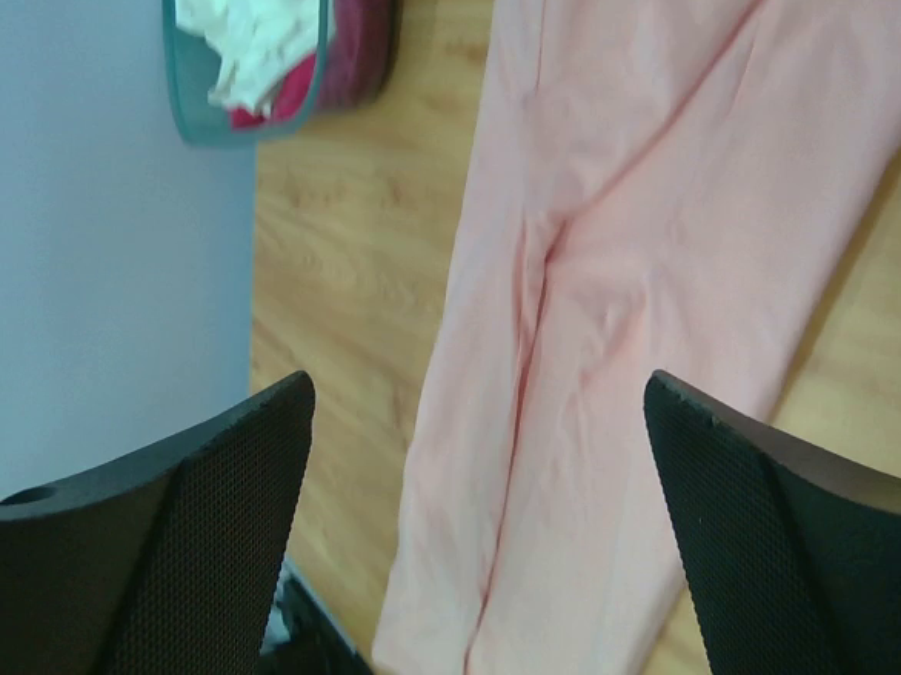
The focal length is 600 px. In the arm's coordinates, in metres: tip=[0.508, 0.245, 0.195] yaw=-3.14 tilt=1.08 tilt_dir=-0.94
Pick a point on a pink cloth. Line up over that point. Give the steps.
Pink cloth: pixel (701, 102)
Where the gripper would land: (773, 328)
Offset right in the picture ≈ -0.036 m
Offset up in the picture ≈ 0.106 m
Picture right, in the arm's axes = (cos(yaw), sin(yaw)) = (cos(-3.14), sin(-3.14)) = (-1.000, -0.002)
Picture up, in the arm's axes = (-sin(yaw), cos(yaw)) = (0.002, -1.000)
Move = offset right × picture right + offset up × picture up = -0.036 × (-1.000, -0.002) + 0.106 × (0.002, -1.000) = (0.036, -0.106) m
New position = tip + move = (0.508, 0.245) + (0.036, -0.106) = (0.544, 0.139) m
Distance to move = √(0.036² + (-0.106)²) = 0.112 m
Lined up before the move (within 0.02 m)? 0.112 ≥ 0.02, so no
